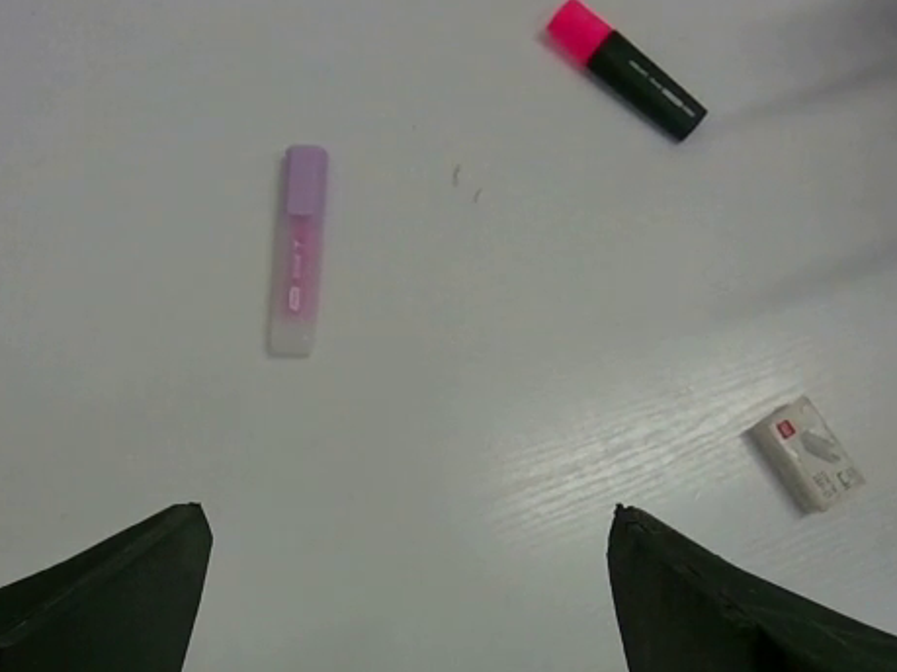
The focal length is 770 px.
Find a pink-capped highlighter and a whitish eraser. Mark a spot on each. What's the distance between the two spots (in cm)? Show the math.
Pink-capped highlighter: pixel (296, 292), depth ≈ 40.5 cm
Whitish eraser: pixel (794, 438), depth ≈ 40.1 cm
Gap in the image plane ≈ 27.4 cm
Depth gap = 40.5 - 40.1 = 0.4 cm
Distance = √(gap in the image plane² + depth gap²) = √(27.4² + 0.4²) = 27.4 cm
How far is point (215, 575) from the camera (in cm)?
38.6
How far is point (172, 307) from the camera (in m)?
0.411
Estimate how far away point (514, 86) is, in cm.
44.7
